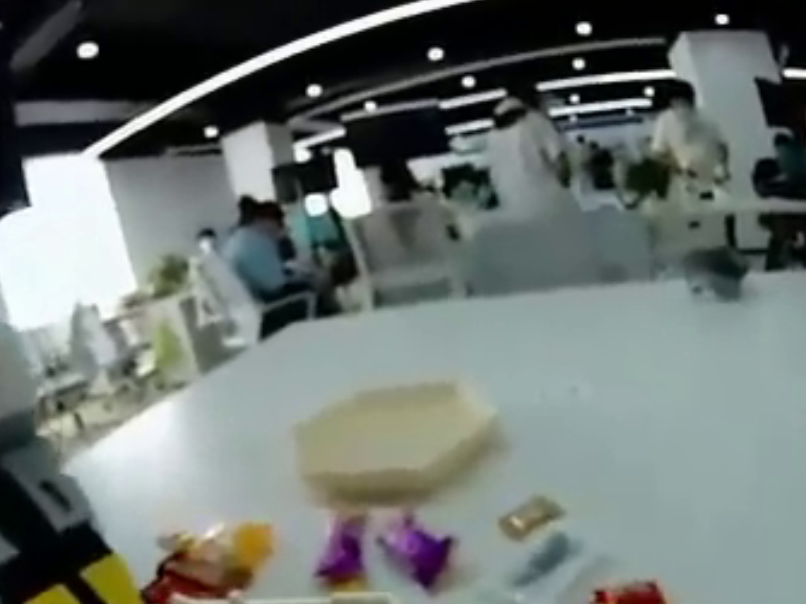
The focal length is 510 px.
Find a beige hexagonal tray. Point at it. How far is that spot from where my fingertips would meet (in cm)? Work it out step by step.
Where the fingertips would meet: at (420, 586), depth ≈ 12.8 cm
Beige hexagonal tray: at (393, 443), depth ≈ 52.0 cm
Forward = object depth − fingertip depth = 52.0 − 12.8 = 39.2 cm
Right of the fingertips ≈ 0.4 cm
Down from the fingertips ≈ 1.1 cm
Straight-line distance = √(forward² + right² + down²) = √(39.2² + 0.4² + 1.1²) = 39.2 cm
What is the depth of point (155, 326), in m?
4.006
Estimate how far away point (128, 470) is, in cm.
61.9
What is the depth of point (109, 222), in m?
5.010
